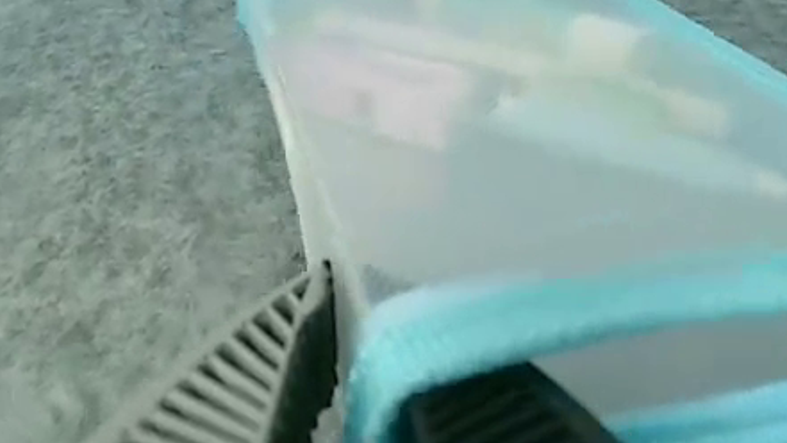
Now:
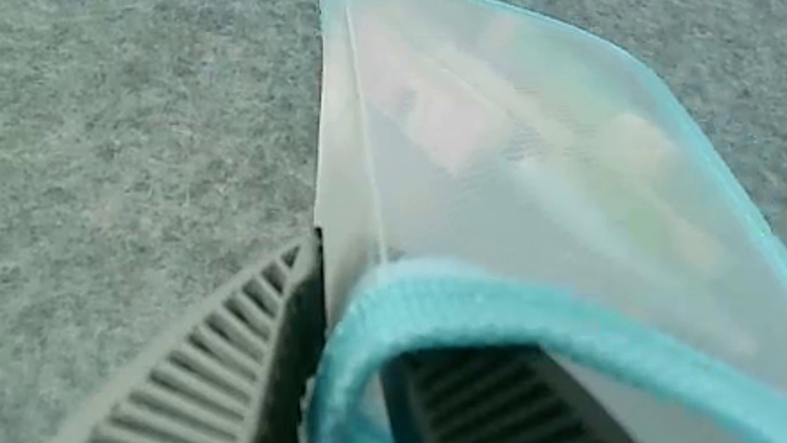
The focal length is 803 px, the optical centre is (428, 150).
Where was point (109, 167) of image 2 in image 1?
out of view
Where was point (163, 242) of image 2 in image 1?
[9, 342]
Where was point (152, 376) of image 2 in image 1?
on the gripper
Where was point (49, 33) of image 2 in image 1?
out of view
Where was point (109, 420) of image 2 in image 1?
on the gripper
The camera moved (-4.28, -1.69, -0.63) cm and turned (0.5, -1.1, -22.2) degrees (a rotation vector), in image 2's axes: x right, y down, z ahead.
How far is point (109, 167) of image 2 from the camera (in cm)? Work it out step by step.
Same point in image 1: out of view, so can't triangulate
Depth ~ 22.5 cm
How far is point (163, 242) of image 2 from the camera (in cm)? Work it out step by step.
Same point in image 1: (9, 342)
Lens distortion: small
Corrected for the turn = (9, 342) rotated by (-0.5, 1.1, 22.2) degrees = (-15, 179)
Disparity in x = -15 - 163 = -178 px
Pixels from centre = -15 - 428 = -443 px
Depth = (focal length * move right - pixels from centre * move ahead) / disparity = (803 * (-4.28) - (-443) * (-0.63)) / (-178) = (-3436.84 - 279.09) / (-178) = -3715.93 / (-178) = 20.9 cm
